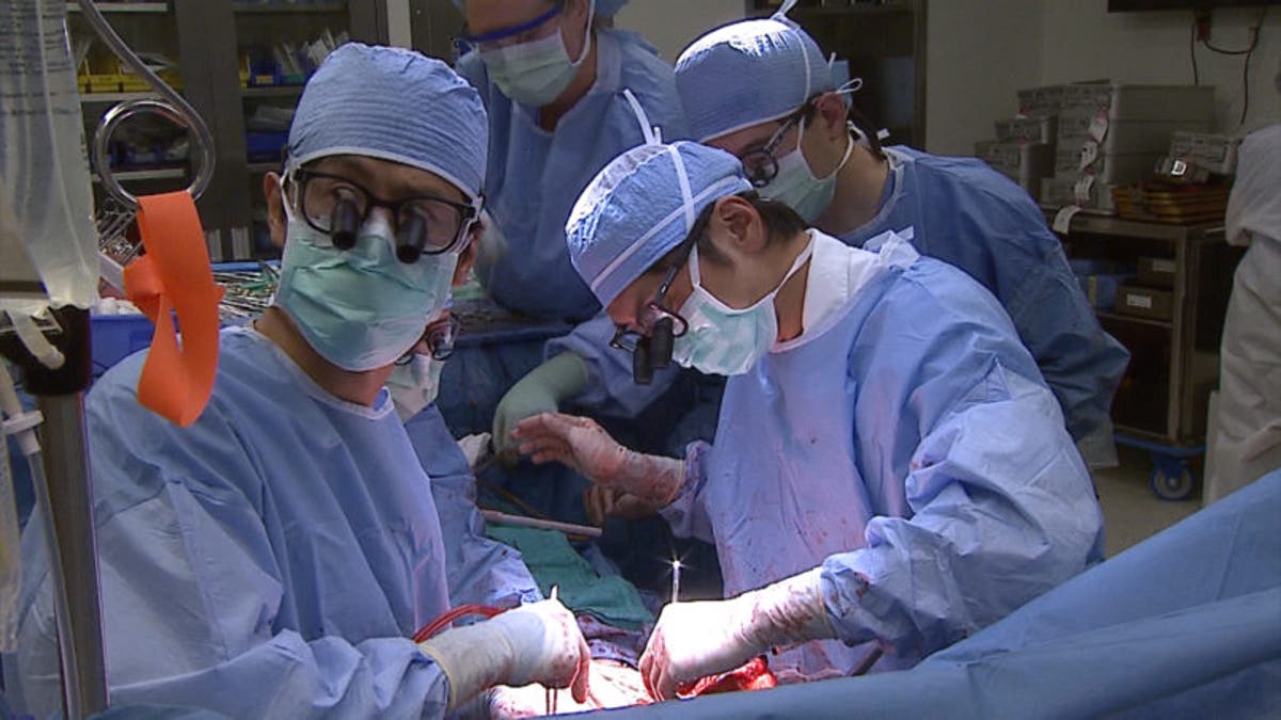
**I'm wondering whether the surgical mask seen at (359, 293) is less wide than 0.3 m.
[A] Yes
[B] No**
A

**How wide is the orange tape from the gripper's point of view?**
0.06 m

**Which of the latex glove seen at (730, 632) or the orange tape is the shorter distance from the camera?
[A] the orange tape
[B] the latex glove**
A

